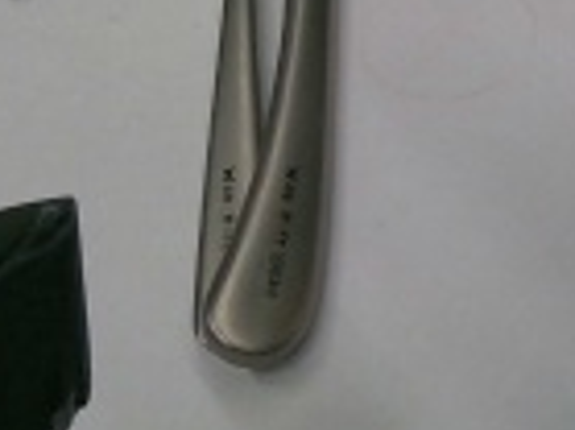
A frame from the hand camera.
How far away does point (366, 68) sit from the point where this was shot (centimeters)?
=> 19.4 centimeters
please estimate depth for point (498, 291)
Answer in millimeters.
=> 156 millimeters
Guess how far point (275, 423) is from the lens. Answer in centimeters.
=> 15.3 centimeters
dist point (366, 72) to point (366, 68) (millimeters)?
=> 1 millimeter
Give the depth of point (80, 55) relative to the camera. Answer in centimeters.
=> 21.7 centimeters
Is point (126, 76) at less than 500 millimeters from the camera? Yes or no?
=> yes
